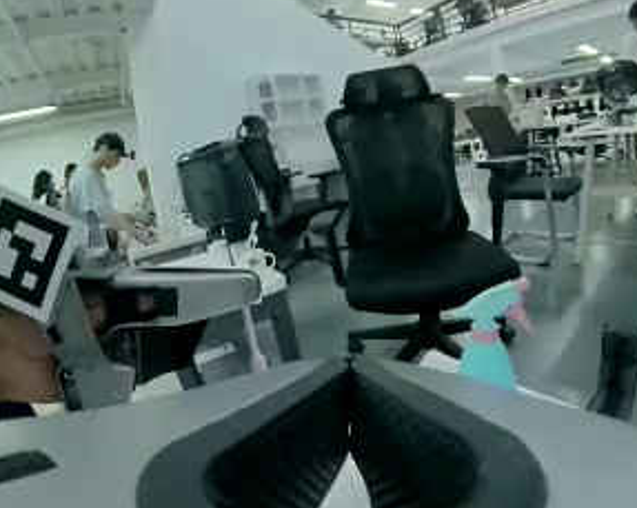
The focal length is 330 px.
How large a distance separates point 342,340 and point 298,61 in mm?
3486

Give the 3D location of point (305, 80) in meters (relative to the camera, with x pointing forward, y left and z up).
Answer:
(3.752, 0.193, 2.093)

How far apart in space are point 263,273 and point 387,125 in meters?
0.72

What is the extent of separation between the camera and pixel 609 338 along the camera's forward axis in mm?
239

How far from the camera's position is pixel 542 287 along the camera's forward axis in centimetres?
151.9

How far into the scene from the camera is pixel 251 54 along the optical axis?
3.32 meters

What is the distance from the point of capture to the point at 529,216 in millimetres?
2607

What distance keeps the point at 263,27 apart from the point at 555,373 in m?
4.11

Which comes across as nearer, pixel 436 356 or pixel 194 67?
pixel 436 356

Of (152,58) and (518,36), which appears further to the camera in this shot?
(518,36)

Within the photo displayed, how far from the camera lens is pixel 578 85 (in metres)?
4.16

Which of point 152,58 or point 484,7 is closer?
point 152,58

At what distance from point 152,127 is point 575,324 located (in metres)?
3.17

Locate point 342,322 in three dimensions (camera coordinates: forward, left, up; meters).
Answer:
(1.670, -0.118, -0.341)

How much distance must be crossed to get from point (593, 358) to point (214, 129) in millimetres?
3337

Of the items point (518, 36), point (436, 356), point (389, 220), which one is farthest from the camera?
point (518, 36)

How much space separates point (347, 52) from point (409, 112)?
353.2cm

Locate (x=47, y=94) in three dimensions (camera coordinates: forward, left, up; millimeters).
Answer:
(3467, 3581, 1903)

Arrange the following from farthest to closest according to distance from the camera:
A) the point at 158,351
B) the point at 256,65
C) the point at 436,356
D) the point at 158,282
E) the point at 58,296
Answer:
1. the point at 256,65
2. the point at 436,356
3. the point at 158,351
4. the point at 158,282
5. the point at 58,296

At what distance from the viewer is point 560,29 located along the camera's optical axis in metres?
3.73

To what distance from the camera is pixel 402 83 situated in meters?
1.18

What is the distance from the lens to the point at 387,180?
1236 millimetres

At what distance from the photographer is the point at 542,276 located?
1.62 m
